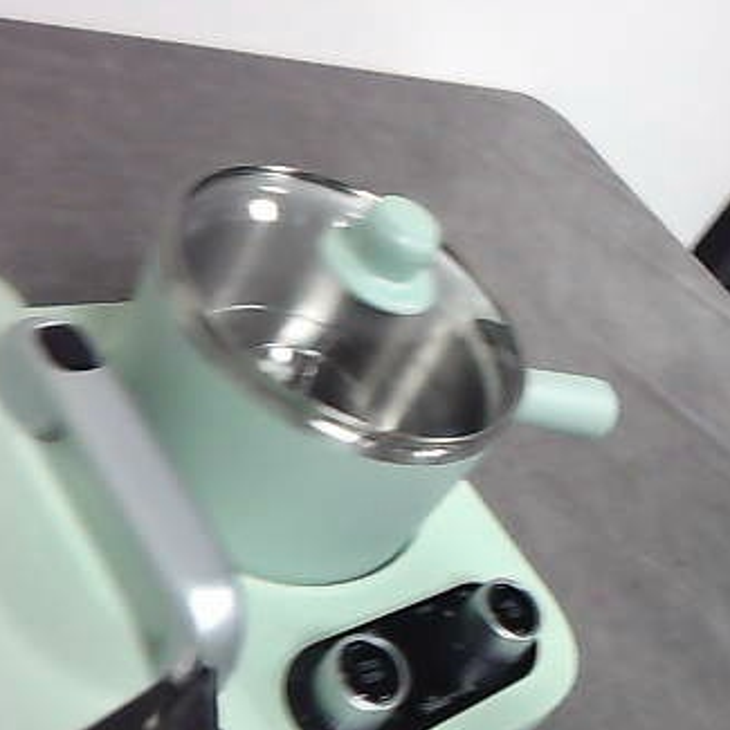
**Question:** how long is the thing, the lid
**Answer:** 5.9 in

